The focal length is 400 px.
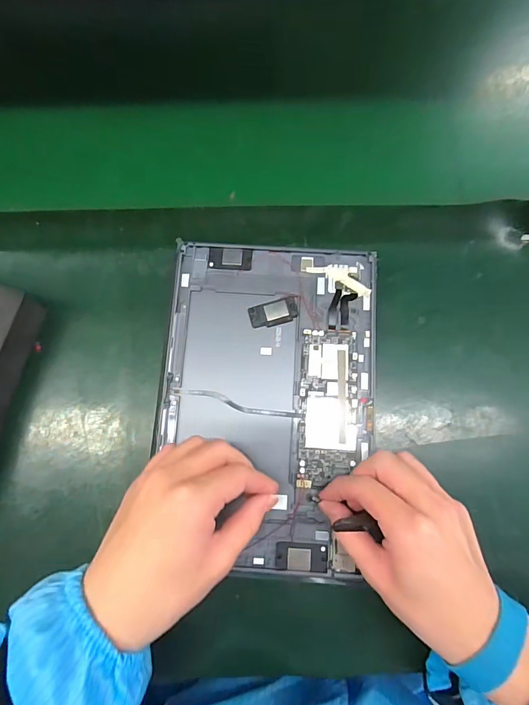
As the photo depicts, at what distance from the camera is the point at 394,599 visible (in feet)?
0.80

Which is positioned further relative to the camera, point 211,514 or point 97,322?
point 97,322

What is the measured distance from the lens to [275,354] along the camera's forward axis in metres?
0.33

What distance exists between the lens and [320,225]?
1.237 feet

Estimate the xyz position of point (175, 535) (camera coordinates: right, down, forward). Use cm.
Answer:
(-4.7, 9.6, 20.9)

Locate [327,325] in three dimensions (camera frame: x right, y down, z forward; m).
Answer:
(0.052, -0.023, 0.329)

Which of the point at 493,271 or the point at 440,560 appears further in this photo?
the point at 493,271

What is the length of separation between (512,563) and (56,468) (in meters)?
0.37

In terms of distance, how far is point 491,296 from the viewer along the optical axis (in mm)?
363

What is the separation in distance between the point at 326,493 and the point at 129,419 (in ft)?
0.57

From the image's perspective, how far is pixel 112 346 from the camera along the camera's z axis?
35.7 centimetres

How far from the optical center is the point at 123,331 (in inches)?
14.15

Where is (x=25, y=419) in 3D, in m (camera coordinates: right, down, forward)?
(-0.206, 0.057, 0.344)

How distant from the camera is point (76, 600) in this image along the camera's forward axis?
210mm

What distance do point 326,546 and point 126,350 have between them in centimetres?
23.1

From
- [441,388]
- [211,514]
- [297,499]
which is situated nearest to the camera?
[211,514]

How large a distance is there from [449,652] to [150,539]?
0.18 m

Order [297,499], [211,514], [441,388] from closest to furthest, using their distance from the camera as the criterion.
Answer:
[211,514]
[297,499]
[441,388]

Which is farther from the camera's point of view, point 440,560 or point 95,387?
point 95,387

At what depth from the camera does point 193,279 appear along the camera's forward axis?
33.9 cm

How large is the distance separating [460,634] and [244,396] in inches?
7.91

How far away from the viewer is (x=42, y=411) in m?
0.34

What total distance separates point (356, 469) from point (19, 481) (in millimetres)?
274
